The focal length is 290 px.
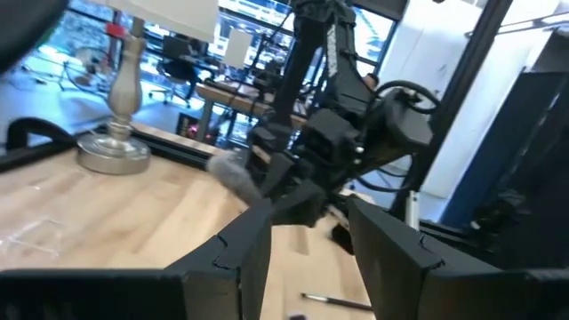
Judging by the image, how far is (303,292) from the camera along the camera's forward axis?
1.327 ft

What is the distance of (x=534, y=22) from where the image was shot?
3.078m

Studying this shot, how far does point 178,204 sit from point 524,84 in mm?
2996

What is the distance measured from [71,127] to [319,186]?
124.85 inches

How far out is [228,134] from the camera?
2966 millimetres

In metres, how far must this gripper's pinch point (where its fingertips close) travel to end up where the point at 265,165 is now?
0.231

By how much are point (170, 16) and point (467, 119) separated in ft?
13.033

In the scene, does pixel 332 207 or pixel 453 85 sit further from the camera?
pixel 453 85

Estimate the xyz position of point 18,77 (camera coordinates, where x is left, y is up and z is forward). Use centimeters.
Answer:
(326.3, 103.4, 347.1)

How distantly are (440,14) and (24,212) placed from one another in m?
4.635

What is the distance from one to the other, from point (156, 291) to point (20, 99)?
4.037m

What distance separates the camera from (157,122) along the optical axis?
3.485m

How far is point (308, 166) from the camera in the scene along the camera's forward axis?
32.1 centimetres

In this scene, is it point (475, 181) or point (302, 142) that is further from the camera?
point (475, 181)

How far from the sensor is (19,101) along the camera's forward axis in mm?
2851

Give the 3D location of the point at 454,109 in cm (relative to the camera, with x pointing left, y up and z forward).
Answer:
(-37.1, 11.7, 62.9)

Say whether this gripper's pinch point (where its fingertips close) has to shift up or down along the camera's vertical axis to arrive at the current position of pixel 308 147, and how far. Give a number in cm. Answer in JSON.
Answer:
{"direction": "up", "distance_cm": 3.6}

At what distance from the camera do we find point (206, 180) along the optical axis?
638 mm

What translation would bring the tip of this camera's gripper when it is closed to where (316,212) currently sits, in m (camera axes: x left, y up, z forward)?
(-0.023, -0.034, 0.202)

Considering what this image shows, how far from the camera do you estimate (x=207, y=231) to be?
467 mm

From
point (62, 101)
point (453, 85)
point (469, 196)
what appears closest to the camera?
point (453, 85)

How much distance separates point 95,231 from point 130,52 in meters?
0.320

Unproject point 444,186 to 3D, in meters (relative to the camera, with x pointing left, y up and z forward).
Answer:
(-2.073, -0.307, 3.742)

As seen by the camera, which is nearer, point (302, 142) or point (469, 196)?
point (302, 142)

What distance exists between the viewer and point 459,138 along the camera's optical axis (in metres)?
3.605

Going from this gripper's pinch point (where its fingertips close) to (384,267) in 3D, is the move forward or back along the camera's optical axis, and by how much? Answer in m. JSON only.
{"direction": "back", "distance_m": 0.032}

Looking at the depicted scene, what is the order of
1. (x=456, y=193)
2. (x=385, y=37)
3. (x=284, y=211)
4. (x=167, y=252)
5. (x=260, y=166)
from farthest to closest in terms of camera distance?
(x=385, y=37) > (x=456, y=193) > (x=167, y=252) > (x=260, y=166) > (x=284, y=211)
